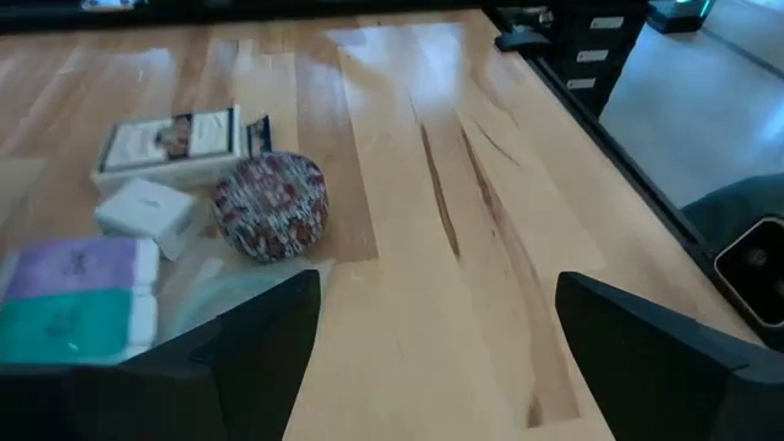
How far back from the lens is the small printed box near (153, 212)?
23 centimeters
Relative to my fingertips, how far to the side is the small printed box near (153, 212)?
15 centimeters to the left
